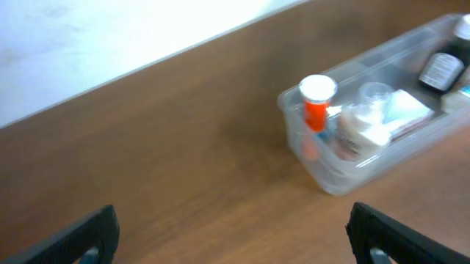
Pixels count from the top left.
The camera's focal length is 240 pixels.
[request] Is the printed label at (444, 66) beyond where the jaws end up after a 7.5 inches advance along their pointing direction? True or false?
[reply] true
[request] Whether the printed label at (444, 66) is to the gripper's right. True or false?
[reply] true
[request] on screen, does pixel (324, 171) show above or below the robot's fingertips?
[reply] above
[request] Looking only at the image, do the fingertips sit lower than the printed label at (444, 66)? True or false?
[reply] true
